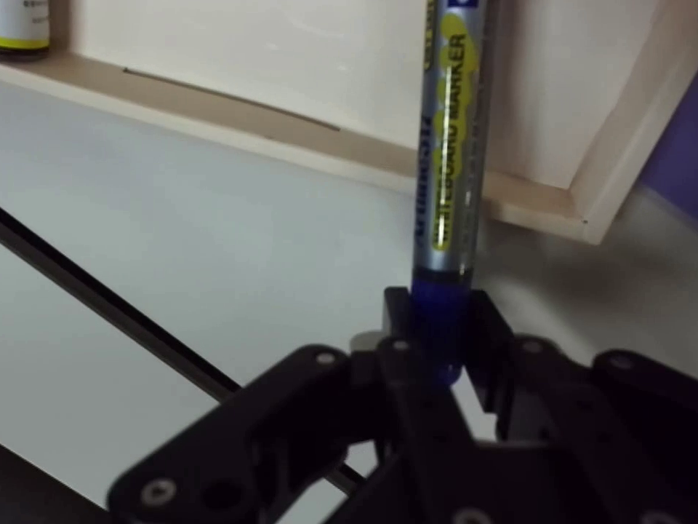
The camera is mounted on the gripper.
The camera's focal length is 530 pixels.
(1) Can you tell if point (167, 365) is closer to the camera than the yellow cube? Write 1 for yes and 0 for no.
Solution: I'd need a view that shows the yellow cube, and this one doesn't.
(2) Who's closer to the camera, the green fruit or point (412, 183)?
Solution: This image doesn't seem to have a green fruit in it.
